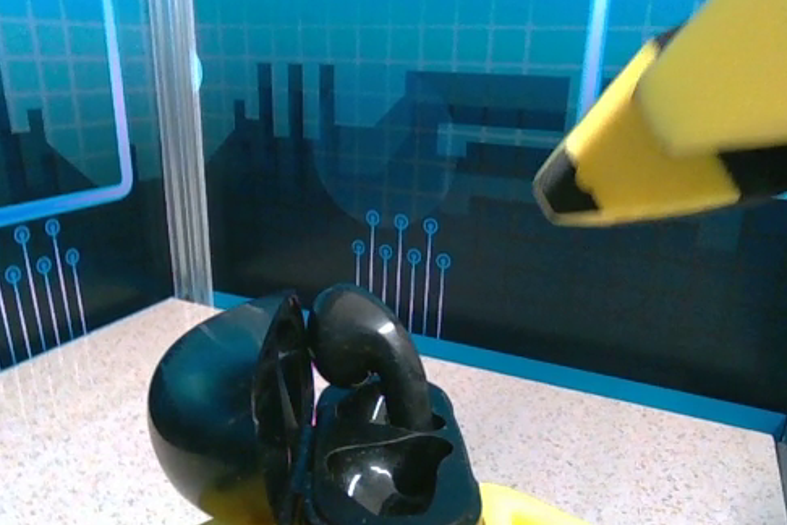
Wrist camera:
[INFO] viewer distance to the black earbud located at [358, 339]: 9 cm
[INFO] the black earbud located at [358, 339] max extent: 2 cm
